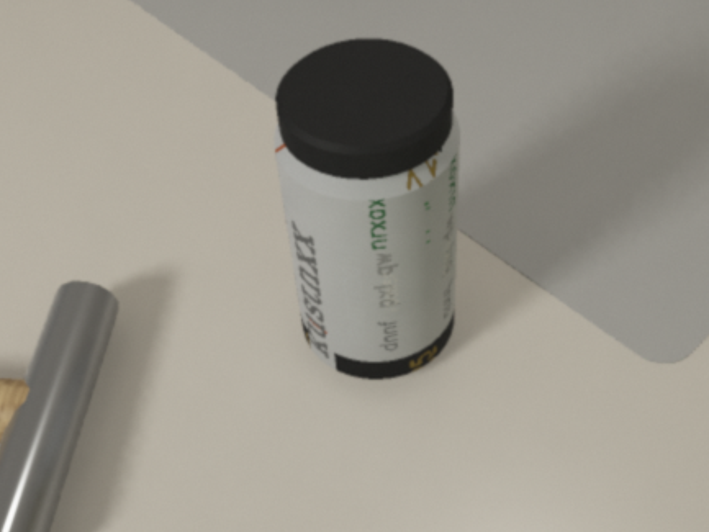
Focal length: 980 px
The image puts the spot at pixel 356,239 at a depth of 33.2 cm.
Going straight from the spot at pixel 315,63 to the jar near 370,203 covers 5.5 cm.
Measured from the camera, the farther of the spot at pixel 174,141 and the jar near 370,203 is the spot at pixel 174,141.
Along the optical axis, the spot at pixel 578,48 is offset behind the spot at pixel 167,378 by 12.5 cm.
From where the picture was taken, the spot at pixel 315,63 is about 33.3 cm away.
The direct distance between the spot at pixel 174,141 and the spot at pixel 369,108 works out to 21.2 cm.
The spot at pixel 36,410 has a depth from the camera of 37.2 cm.
